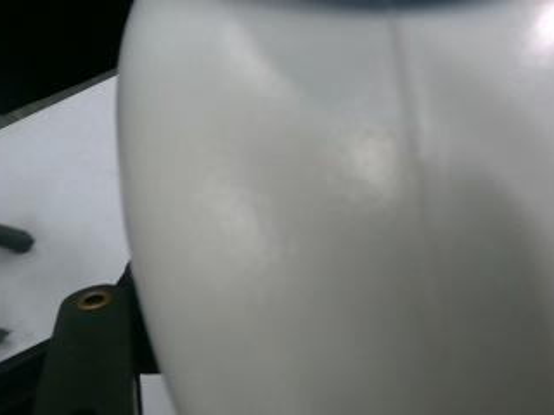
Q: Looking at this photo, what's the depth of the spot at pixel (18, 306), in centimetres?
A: 30.6 cm.
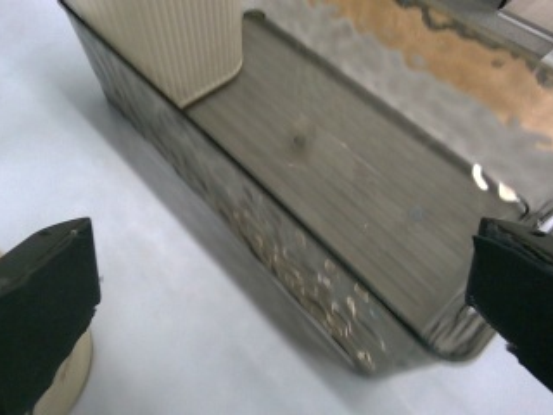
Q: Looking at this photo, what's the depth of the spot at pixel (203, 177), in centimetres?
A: 19.4 cm.
